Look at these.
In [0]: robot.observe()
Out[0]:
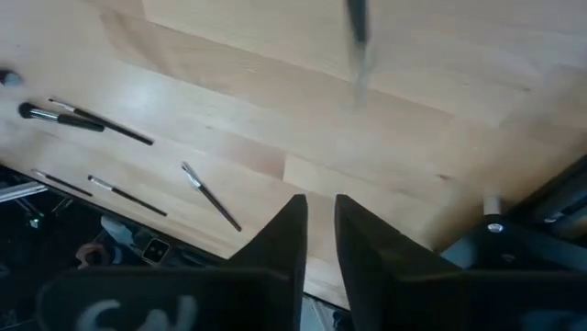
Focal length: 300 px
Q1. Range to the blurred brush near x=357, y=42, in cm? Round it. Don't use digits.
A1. Eighteen centimetres.

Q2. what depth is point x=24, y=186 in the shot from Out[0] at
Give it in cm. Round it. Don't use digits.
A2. Seventy-two centimetres.

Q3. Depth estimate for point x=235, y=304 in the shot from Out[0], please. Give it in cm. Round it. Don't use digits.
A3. Four centimetres.

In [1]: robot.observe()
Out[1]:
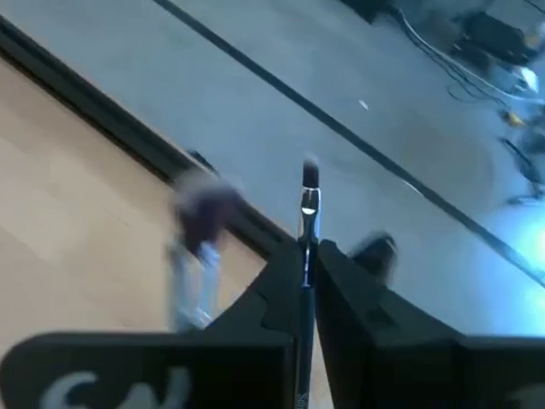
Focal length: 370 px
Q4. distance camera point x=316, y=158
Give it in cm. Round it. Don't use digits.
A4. One hundred sixty-eight centimetres.

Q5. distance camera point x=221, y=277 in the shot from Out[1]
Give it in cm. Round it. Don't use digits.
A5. Twenty-seven centimetres.

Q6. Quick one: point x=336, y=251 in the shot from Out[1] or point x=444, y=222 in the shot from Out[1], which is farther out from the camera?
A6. Point x=444, y=222 in the shot from Out[1].

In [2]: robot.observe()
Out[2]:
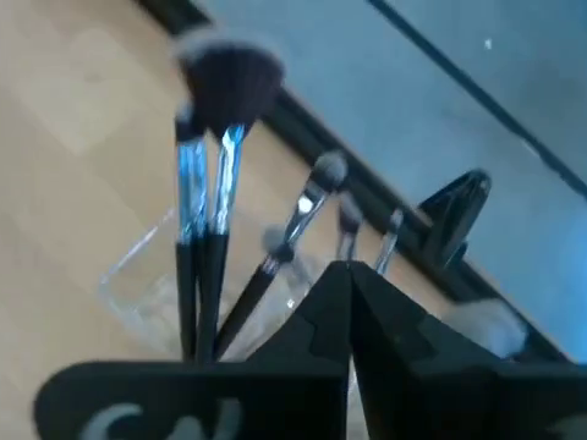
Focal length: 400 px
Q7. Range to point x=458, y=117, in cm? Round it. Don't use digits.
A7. One hundred fifty-eight centimetres.

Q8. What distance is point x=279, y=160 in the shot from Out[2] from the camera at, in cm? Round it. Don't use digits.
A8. Twenty-five centimetres.

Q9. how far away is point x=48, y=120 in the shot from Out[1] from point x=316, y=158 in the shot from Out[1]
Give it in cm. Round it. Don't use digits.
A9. One hundred forty-five centimetres.

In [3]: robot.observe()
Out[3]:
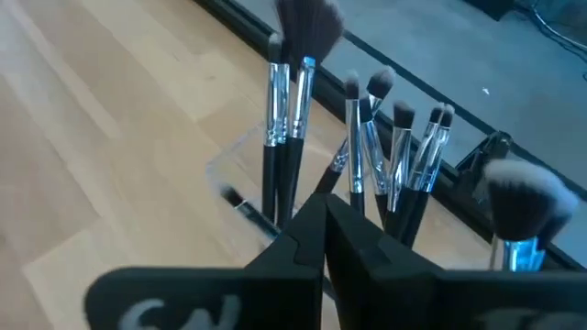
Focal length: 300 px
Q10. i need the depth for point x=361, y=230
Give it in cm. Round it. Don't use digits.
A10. Eight centimetres.

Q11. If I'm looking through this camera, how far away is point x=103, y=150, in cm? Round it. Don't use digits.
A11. Twenty-two centimetres.

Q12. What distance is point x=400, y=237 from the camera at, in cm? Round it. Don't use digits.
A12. Thirteen centimetres.

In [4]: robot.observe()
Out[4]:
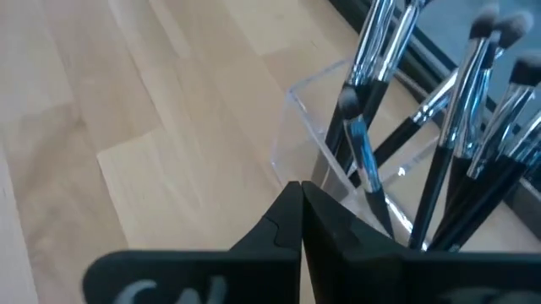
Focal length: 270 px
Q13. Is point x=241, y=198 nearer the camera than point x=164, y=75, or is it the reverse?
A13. Point x=241, y=198.

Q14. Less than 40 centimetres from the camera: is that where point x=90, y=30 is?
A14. Yes.

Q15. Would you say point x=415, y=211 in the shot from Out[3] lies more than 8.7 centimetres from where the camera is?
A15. Yes.

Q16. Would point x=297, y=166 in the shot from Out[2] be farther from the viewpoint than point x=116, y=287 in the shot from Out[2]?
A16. Yes.

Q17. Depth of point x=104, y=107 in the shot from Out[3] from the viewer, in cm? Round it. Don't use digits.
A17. Twenty-four centimetres.

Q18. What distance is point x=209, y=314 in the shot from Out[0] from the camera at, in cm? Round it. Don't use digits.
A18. Four centimetres.

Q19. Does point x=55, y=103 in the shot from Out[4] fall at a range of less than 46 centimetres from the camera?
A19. Yes.

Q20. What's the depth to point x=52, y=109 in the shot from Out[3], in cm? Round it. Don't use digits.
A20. Twenty-three centimetres.

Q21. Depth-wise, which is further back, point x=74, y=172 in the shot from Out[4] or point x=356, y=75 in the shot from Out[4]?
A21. Point x=74, y=172 in the shot from Out[4].

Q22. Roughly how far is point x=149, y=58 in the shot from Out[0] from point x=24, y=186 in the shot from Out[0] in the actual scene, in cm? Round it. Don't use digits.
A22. Seventy-two centimetres.

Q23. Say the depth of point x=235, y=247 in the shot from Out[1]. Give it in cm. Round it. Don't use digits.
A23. Twenty-eight centimetres.

